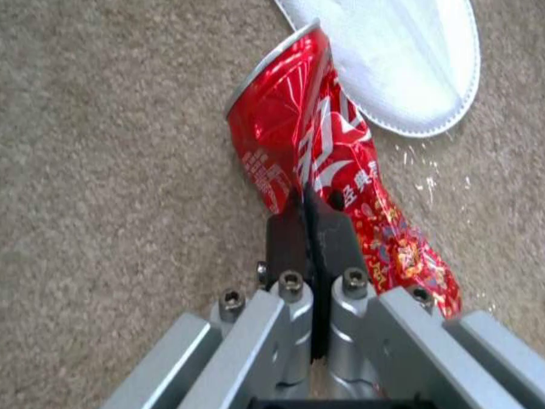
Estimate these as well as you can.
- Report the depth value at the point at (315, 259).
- The camera is separated from the point at (315, 259) by 11.0 cm.
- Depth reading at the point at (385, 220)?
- Relative to the camera, the point at (385, 220) sits at a depth of 14.1 cm.
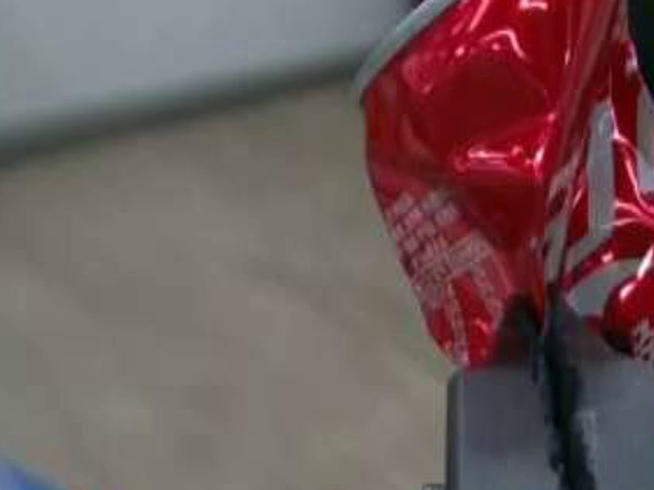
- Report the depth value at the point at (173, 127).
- The camera is separated from the point at (173, 127) by 220.0 cm.
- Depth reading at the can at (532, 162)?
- Relative to the camera, the can at (532, 162) sits at a depth of 12.5 cm.
